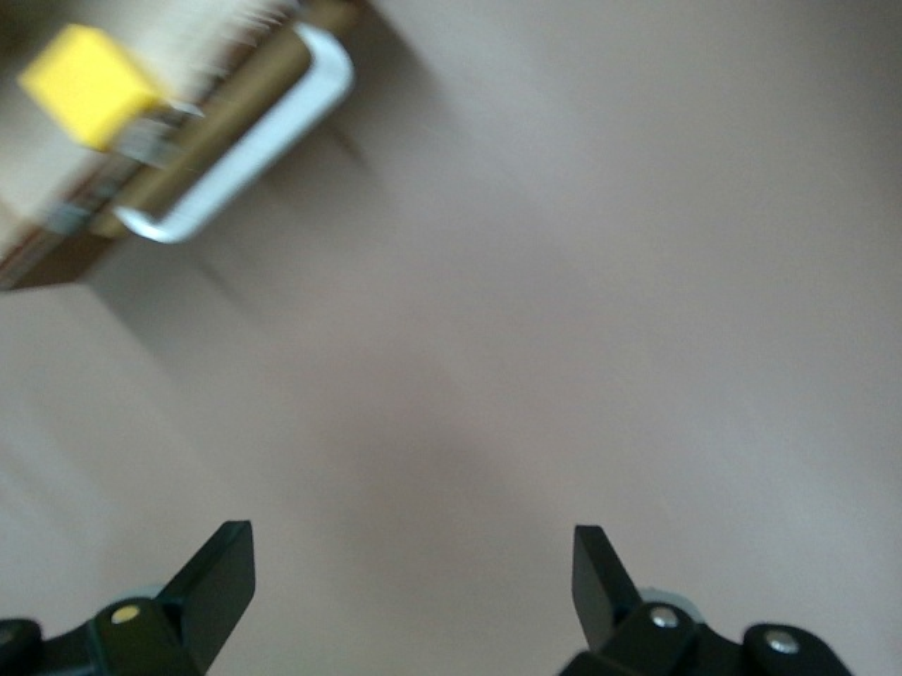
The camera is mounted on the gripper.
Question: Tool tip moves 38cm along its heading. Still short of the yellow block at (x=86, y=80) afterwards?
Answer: No

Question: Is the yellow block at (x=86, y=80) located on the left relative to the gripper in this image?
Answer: Yes

